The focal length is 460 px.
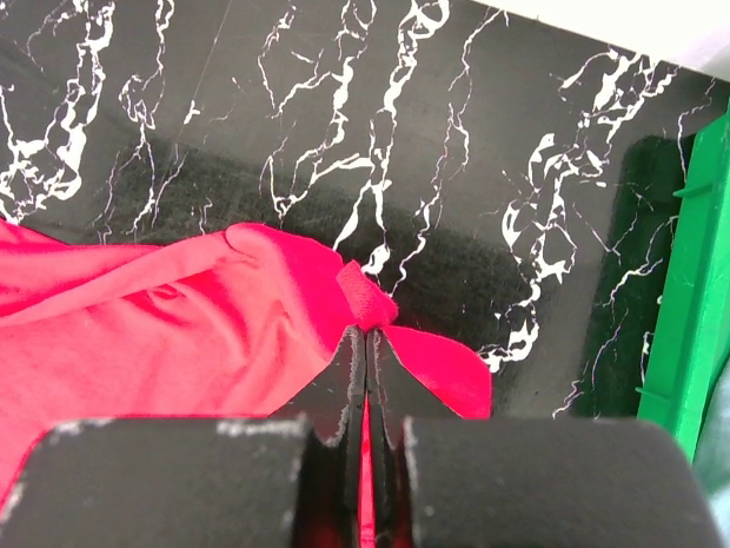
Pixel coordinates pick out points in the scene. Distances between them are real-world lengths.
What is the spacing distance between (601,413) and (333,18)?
1.026 feet

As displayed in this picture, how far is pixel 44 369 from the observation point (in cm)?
30.7

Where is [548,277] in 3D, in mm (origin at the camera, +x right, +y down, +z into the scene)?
(118, 2, 296)

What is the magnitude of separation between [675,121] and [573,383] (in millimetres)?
183

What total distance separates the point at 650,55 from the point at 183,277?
33.7 cm

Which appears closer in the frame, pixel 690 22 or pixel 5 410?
pixel 690 22

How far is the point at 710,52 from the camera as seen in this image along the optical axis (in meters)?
0.28

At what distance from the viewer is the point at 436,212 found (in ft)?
0.98

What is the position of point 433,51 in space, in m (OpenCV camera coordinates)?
(0.046, -0.148, 0.305)

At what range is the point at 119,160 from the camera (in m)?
0.31

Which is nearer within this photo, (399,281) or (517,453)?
(517,453)

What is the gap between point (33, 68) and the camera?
0.32 m

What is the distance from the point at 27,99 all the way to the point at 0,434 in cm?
22.6

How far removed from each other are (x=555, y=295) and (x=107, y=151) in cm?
31.2

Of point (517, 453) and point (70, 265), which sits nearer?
point (517, 453)

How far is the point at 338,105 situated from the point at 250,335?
162 mm

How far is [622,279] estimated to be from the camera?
0.29 metres

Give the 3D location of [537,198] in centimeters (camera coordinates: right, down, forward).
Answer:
(11.2, -4.9, 29.8)

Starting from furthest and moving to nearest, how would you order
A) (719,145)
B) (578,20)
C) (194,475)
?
(578,20) > (719,145) > (194,475)

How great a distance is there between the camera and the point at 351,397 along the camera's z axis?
9.0 cm

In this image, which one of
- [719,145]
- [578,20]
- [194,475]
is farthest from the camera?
[578,20]

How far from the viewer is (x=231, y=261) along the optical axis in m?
0.29

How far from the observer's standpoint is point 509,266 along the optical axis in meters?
0.30
